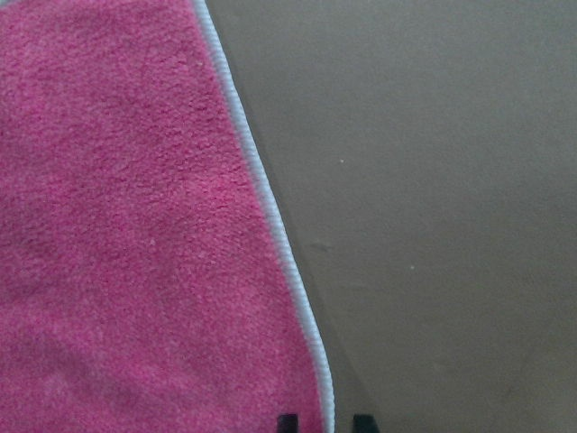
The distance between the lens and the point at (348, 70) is 7 inches.
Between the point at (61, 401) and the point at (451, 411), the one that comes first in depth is the point at (451, 411).
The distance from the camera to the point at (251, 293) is 7 inches.
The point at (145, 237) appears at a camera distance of 7 inches.
